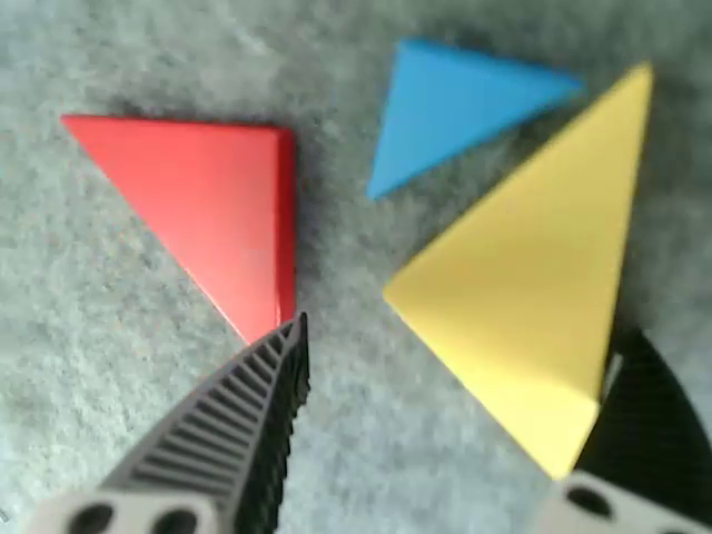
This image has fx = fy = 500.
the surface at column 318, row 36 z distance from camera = 0.11 m
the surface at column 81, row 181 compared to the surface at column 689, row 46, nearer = The surface at column 689, row 46
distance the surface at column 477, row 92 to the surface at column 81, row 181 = 0.11 m
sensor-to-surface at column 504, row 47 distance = 0.10 m
